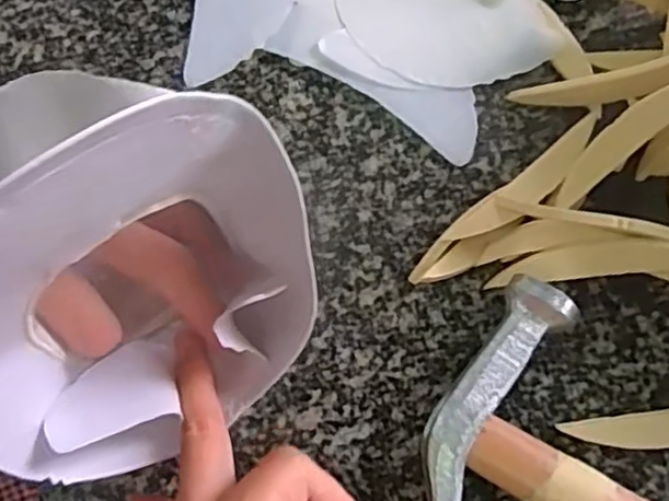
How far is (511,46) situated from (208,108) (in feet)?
0.648

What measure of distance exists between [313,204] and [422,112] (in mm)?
66

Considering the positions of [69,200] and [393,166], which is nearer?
[69,200]

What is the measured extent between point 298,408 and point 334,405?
1.5cm

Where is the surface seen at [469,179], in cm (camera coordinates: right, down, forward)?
(6.1, -3.2, 34.0)

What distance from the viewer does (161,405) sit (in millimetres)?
265

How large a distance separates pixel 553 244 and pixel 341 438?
12.0 cm

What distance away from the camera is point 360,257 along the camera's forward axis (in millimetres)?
329

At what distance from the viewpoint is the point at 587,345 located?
32.1 centimetres

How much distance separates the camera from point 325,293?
12.74 inches

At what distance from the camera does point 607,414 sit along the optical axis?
12.28 inches

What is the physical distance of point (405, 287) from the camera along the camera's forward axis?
32.5 cm

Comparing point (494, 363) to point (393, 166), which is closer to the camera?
point (494, 363)

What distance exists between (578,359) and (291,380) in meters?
0.120

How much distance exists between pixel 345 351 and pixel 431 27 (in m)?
0.160

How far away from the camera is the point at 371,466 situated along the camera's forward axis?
30.5 cm

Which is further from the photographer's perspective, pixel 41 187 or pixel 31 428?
pixel 31 428

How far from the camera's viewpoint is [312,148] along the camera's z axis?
34.3 cm

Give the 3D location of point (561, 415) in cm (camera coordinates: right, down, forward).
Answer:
(9.2, 6.7, 31.2)

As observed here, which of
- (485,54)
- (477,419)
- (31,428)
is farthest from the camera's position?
(485,54)

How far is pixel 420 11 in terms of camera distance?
0.357 m

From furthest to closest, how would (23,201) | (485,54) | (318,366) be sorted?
1. (485,54)
2. (318,366)
3. (23,201)

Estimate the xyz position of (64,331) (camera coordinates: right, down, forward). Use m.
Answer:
(-0.098, 0.029, 0.260)
